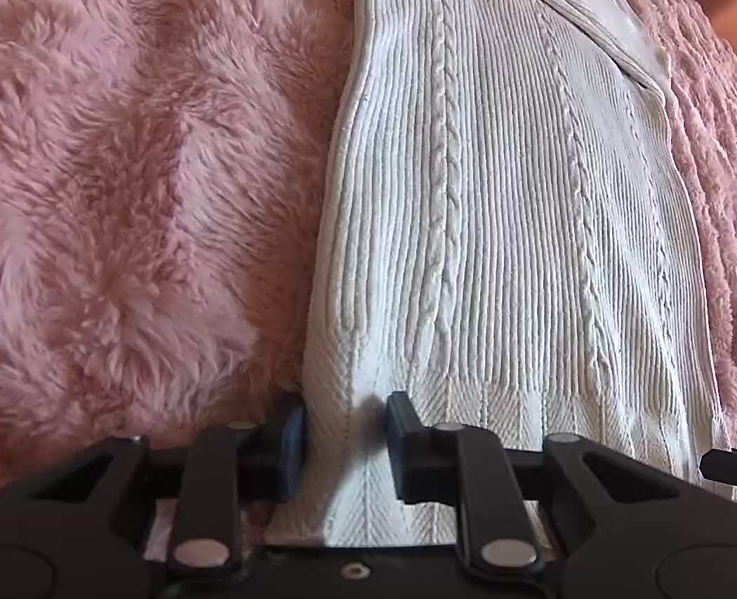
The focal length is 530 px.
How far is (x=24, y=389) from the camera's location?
0.107 m

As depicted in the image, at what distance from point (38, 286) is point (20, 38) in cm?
8.7

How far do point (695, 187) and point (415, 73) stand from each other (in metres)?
0.310

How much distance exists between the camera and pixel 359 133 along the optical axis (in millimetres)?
191

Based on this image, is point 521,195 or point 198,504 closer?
point 198,504

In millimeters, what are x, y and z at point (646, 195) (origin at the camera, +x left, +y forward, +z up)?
(-188, 317, 69)

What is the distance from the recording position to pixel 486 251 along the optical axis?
0.212m

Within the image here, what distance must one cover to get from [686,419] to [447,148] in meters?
0.210

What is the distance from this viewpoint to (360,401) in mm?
140

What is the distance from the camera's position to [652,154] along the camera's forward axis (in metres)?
0.348

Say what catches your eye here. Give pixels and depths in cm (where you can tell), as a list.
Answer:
- fluffy pink blanket (13, 135): 12.3 cm
- white cable-knit sweater (498, 213)

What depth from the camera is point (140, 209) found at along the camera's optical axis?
0.458 feet

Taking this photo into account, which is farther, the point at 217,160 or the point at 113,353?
the point at 217,160

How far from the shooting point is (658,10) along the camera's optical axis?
0.599 meters

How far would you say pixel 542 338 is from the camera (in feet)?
0.703

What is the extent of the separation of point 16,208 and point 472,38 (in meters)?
0.244

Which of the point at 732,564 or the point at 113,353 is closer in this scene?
the point at 732,564

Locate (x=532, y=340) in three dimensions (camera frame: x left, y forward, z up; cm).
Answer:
(-6.8, 21.0, -1.7)
